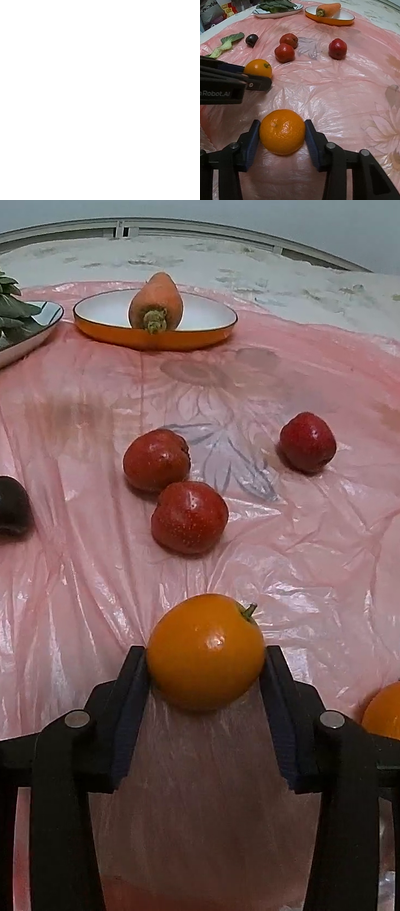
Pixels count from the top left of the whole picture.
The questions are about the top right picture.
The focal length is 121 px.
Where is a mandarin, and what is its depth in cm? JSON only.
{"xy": [282, 131], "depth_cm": 9.9}
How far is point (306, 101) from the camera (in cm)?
14.3
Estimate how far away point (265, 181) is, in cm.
9.1
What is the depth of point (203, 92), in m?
0.066
